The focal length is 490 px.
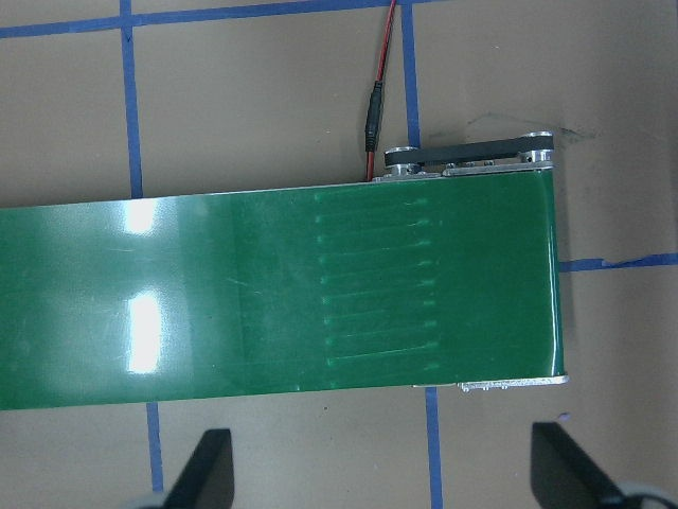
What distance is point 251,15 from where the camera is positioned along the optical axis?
16.51 inches

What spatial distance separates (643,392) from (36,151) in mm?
567

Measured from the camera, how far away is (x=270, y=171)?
422 millimetres

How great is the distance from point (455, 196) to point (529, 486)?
0.898 feet

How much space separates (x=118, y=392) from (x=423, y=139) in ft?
1.03

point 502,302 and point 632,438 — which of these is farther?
point 632,438

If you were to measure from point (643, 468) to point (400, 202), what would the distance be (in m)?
0.32

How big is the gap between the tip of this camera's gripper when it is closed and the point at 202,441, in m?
0.06

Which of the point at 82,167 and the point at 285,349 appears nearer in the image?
the point at 285,349

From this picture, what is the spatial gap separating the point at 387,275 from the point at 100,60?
311mm

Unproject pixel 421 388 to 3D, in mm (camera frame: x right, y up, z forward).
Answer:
(65, -119, 423)

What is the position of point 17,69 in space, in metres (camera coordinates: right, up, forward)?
(-0.286, 0.159, 0.424)

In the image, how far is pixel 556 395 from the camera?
1.385 feet

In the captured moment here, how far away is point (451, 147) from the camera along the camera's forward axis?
36.7 cm

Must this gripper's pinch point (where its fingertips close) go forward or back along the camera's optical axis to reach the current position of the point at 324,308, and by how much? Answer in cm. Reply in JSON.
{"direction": "forward", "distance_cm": 19.7}

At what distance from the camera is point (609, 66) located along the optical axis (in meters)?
0.42

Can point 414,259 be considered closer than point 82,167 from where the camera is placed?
Yes

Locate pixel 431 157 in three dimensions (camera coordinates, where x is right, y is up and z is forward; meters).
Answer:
(0.065, 0.071, 0.371)

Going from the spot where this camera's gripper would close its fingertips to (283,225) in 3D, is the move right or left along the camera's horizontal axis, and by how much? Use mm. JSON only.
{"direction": "left", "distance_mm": 56}

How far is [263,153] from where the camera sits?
42.1cm

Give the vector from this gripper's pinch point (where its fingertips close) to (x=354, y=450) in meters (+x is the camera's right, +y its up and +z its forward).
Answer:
(-0.003, -0.112, 0.265)

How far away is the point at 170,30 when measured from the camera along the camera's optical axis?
16.57 inches

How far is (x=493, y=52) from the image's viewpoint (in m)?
0.42

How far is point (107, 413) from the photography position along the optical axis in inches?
16.85

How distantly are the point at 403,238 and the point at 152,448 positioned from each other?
0.944ft
